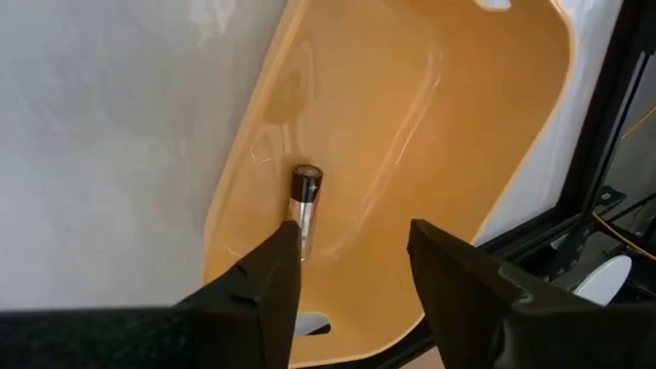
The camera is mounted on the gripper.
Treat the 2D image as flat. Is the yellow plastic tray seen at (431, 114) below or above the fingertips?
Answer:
Above
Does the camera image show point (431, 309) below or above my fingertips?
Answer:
Below
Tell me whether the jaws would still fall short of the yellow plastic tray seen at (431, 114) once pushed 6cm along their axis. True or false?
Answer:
True
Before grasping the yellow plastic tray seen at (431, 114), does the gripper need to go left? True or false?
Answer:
False
